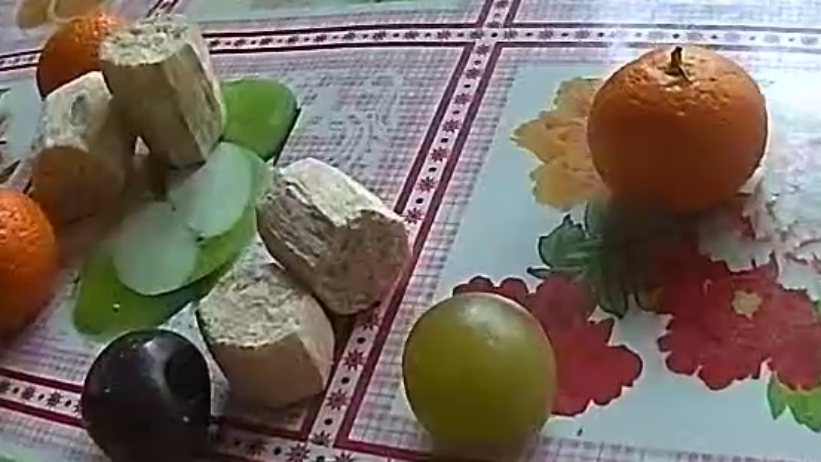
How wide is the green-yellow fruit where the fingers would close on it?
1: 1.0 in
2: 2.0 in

1

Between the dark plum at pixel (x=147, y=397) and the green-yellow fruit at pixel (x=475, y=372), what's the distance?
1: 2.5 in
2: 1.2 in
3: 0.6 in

1

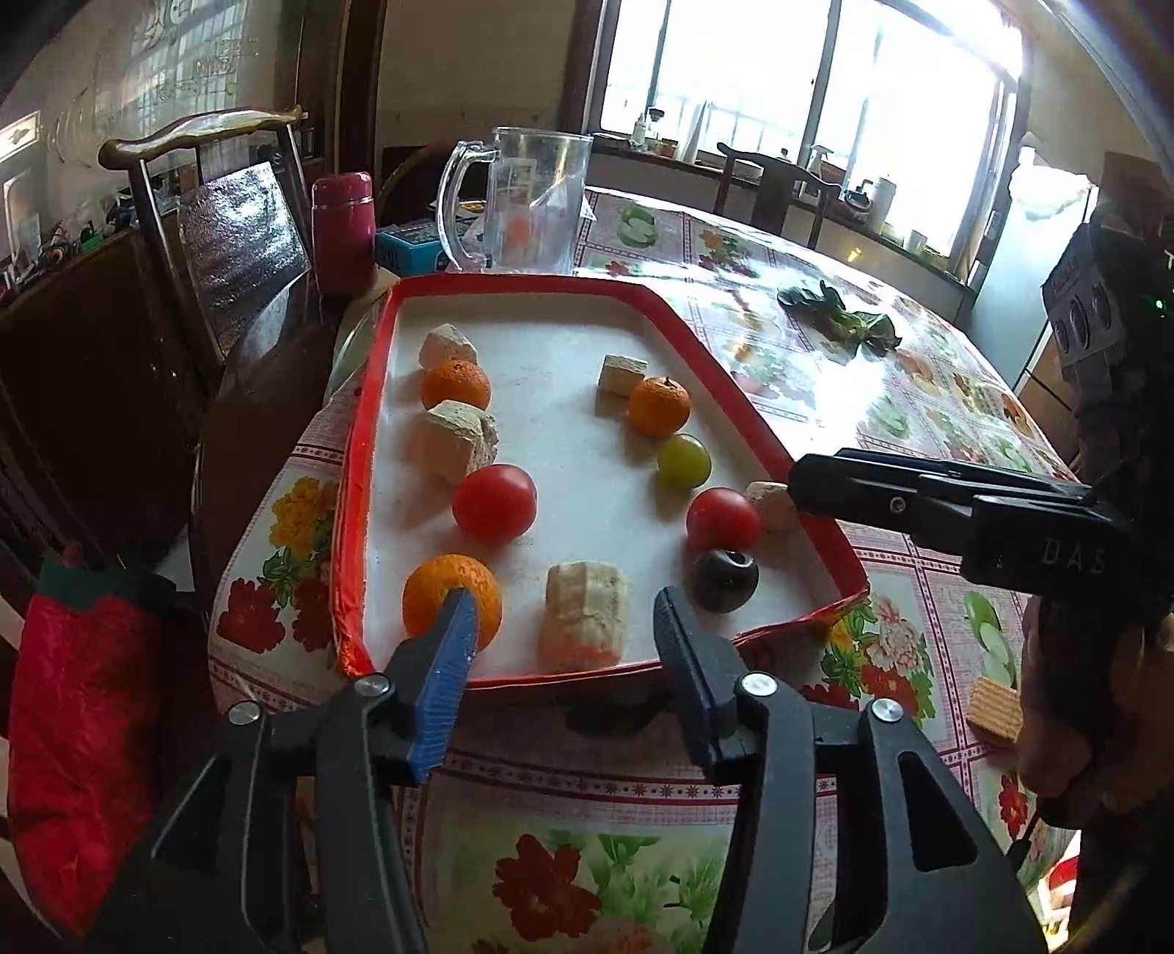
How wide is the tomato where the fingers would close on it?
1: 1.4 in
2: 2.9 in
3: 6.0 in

1

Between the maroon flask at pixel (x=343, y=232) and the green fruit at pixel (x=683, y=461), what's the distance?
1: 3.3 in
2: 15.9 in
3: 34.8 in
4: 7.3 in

2

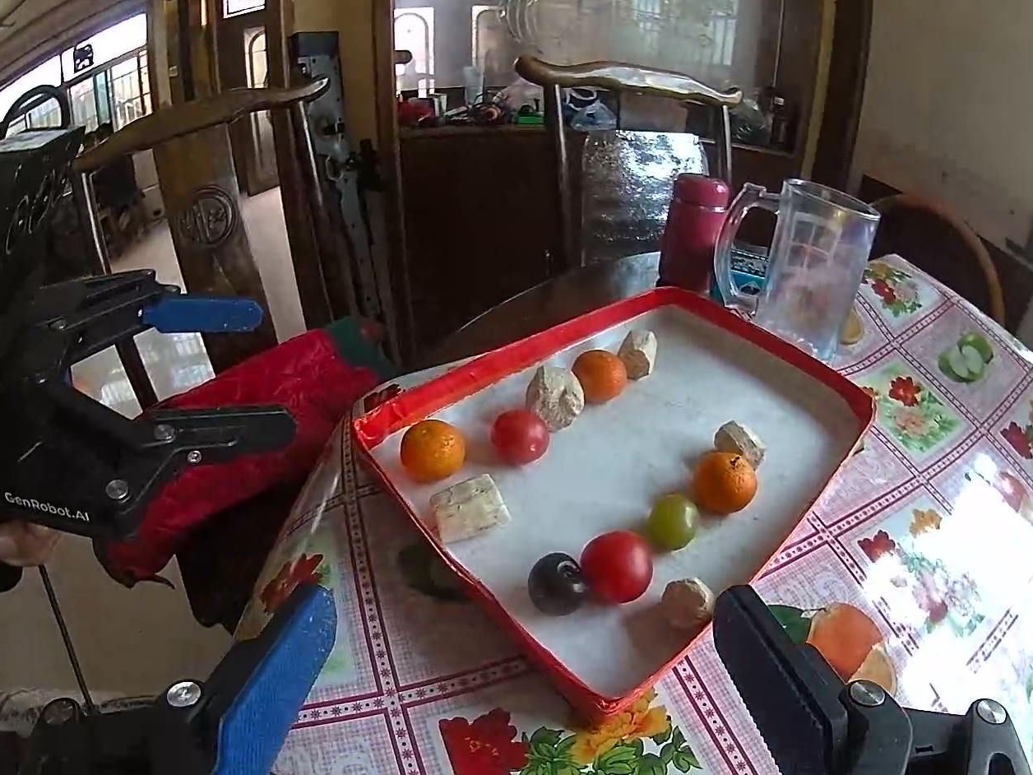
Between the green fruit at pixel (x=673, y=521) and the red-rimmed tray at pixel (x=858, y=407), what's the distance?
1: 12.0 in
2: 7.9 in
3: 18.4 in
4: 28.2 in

2

